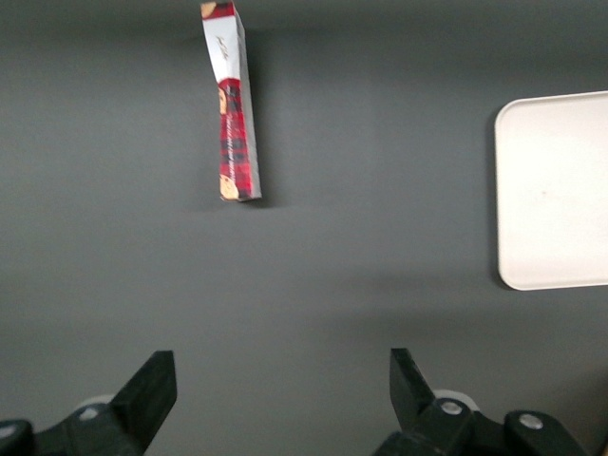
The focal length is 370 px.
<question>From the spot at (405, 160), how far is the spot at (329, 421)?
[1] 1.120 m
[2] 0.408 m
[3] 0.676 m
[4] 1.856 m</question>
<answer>2</answer>
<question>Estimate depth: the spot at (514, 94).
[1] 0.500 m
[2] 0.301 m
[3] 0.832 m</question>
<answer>1</answer>
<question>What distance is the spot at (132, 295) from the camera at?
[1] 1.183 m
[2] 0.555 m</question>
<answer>2</answer>
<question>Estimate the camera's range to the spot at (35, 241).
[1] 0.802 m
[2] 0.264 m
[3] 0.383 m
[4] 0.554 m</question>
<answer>4</answer>
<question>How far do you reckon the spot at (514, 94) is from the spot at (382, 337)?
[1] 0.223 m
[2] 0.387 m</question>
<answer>2</answer>
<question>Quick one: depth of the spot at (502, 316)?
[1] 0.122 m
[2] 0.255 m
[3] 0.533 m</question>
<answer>3</answer>
